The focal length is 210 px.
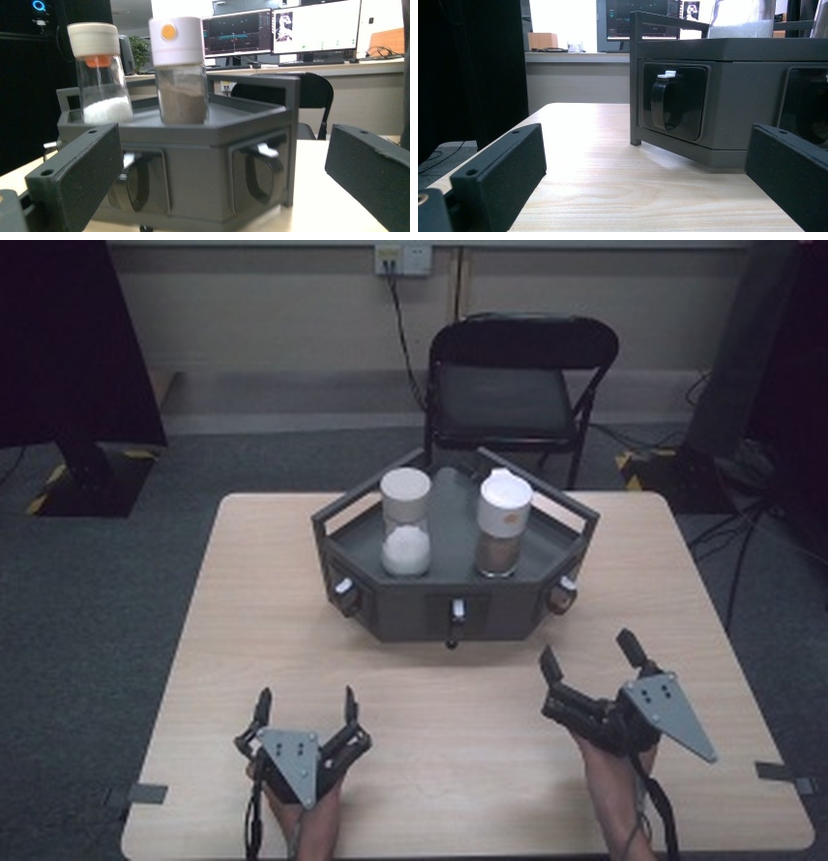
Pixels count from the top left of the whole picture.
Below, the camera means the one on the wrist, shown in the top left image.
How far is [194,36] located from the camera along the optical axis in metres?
0.226

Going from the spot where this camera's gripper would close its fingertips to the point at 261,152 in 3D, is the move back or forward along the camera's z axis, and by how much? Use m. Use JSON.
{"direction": "forward", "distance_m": 0.099}

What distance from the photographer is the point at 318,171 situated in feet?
1.122

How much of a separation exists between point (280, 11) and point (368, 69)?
2.456 feet

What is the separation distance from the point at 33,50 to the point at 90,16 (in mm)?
428

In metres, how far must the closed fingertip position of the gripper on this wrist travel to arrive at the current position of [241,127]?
0.095

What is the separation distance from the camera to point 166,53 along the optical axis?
224 mm

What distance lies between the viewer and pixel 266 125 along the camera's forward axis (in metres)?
0.222

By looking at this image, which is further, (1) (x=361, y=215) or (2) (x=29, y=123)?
(2) (x=29, y=123)

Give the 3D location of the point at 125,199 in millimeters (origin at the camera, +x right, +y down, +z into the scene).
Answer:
(-79, 83, 209)

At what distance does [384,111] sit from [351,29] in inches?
24.53

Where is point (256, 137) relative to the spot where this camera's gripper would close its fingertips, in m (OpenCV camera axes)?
(0.045, 0.016, 0.103)

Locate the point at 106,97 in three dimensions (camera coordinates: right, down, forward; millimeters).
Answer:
(-134, -26, 284)

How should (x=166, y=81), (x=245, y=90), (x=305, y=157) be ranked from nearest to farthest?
(x=166, y=81) → (x=305, y=157) → (x=245, y=90)

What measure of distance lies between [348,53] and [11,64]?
2.317 m

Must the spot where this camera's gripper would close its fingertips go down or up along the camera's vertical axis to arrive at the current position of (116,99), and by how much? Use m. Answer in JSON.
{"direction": "up", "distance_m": 0.030}

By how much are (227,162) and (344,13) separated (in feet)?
5.878

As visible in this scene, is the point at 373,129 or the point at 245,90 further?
the point at 373,129

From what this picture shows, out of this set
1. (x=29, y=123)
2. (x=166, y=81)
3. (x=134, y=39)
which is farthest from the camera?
(x=134, y=39)

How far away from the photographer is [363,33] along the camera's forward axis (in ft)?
10.836

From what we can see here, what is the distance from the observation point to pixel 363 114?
1371 millimetres

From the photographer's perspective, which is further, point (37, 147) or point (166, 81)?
point (37, 147)

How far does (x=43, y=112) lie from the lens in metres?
1.453

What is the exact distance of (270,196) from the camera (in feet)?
0.764

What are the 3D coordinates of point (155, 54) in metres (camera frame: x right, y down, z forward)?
(-0.053, -0.067, 0.230)

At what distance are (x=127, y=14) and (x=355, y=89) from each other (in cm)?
416.1

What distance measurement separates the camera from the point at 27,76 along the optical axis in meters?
1.348
